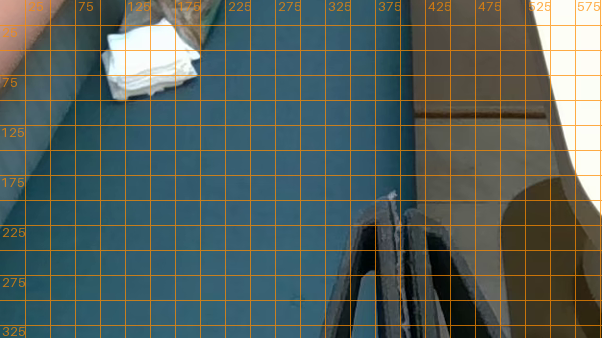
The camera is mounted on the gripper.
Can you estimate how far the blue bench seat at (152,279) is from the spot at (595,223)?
55.9 centimetres.

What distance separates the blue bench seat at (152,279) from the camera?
76.6 centimetres.

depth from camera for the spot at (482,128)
174.3 centimetres.

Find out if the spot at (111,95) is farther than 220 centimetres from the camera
No.

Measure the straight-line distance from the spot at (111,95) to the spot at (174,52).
12.7 centimetres.

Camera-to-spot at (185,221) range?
83.4 centimetres.

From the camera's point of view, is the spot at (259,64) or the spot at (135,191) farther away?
The spot at (259,64).

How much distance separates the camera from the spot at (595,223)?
34.1 centimetres.

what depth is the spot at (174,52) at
108.0 centimetres.

